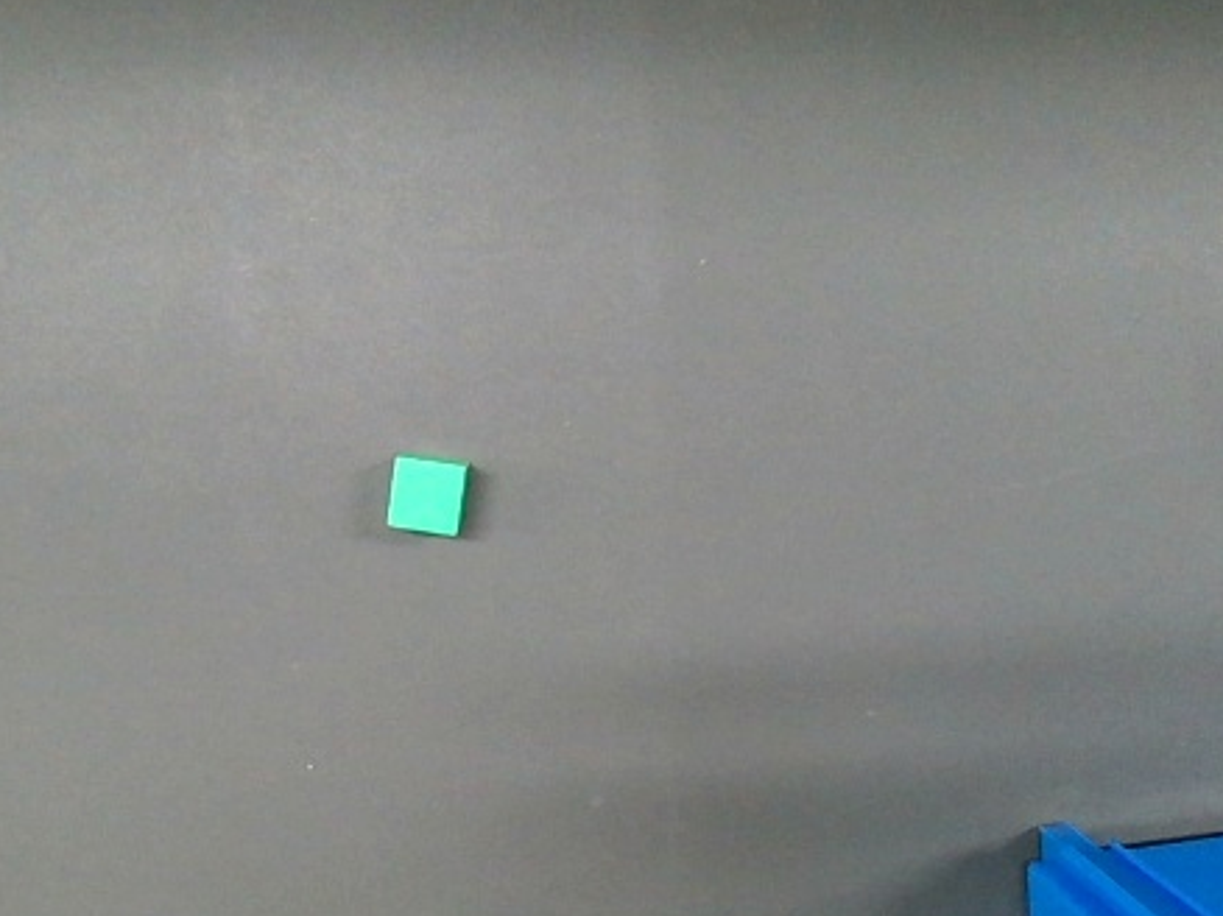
<question>To drag the green cube at (428, 495) toward the centre of the photo, which way should it be pulled, left or right?
Options: right | left</question>
<answer>right</answer>
<question>Which way should the camera pan to bring the green cube at (428, 495) to the middle of the frame: right or left?
Options: right | left</question>
<answer>left</answer>
